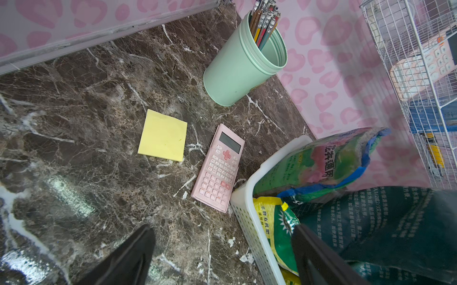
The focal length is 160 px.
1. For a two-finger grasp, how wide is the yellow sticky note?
7.4 cm
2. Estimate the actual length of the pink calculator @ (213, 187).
15.8 cm
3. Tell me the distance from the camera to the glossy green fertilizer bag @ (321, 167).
22.7 cm
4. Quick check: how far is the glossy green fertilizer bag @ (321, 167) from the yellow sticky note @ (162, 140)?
25.8 cm
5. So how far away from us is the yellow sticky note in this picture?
28.7 cm
